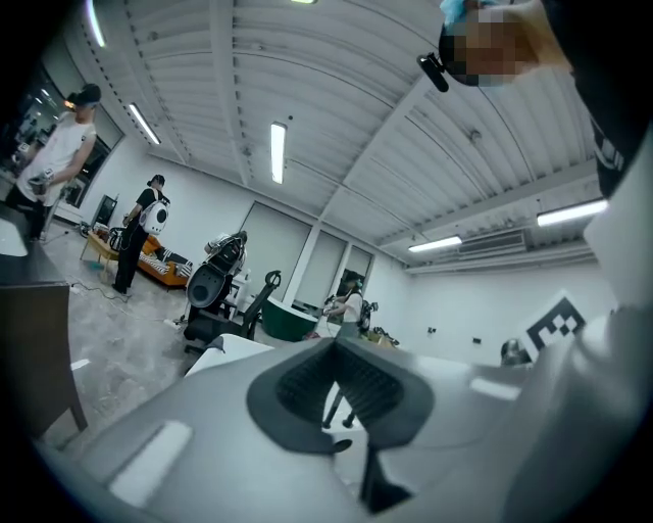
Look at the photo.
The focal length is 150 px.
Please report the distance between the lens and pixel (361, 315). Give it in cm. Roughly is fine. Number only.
195

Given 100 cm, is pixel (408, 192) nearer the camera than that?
No.

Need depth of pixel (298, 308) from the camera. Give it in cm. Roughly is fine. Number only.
330

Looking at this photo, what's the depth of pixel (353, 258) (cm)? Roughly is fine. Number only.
386

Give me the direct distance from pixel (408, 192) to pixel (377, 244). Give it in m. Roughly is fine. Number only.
1.80

